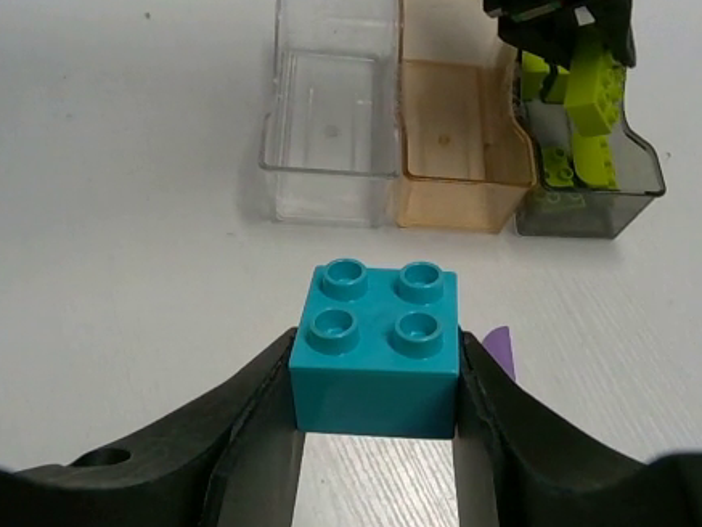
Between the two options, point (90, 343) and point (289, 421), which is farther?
point (90, 343)

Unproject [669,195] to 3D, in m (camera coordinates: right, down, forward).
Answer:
(0.236, -0.051, 0.448)

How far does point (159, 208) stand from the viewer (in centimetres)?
41.5

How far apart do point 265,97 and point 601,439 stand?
0.32 m

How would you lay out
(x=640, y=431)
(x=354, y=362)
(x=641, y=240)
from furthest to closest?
(x=641, y=240), (x=640, y=431), (x=354, y=362)

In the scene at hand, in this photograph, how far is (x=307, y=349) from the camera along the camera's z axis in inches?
4.83

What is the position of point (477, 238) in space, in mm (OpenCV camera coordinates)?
(86, -17, 421)

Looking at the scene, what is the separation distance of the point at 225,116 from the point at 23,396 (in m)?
0.22

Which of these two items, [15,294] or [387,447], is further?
[15,294]

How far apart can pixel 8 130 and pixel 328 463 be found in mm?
303

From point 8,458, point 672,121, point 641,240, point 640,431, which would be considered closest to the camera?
point 8,458

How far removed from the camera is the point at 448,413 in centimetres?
11.9

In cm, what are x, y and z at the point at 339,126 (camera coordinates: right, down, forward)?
(-0.7, -9.8, 45.5)

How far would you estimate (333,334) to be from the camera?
0.387 ft

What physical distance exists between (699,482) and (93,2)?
0.55 meters

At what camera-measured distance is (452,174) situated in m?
0.44

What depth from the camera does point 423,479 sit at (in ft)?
1.14

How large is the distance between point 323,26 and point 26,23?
215 millimetres

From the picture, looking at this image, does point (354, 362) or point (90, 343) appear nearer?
point (354, 362)

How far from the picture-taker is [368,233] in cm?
41.7

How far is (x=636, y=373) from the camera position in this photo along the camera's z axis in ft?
1.26

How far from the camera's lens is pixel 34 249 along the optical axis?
1.303 feet

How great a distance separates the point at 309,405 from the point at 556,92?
0.39 meters
